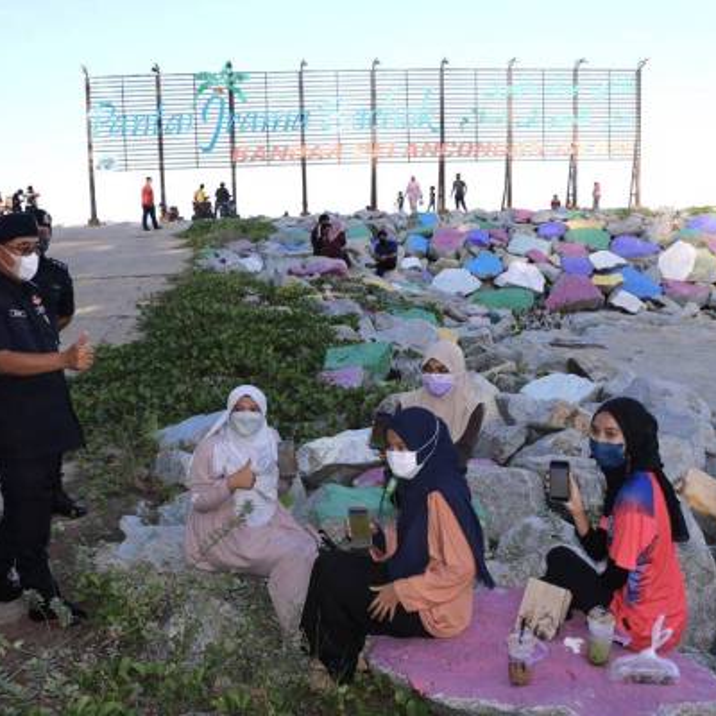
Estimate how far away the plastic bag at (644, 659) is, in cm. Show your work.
Endpoints: (611, 670), (679, 670)
Actual size ~ 25.4 cm
Apparent size = 679 - 611 = 68 px
Focal length ~ 990 px
Distance = focal length * actual size / apparent size = 990 * 25.4 / 68 = 369.8 cm
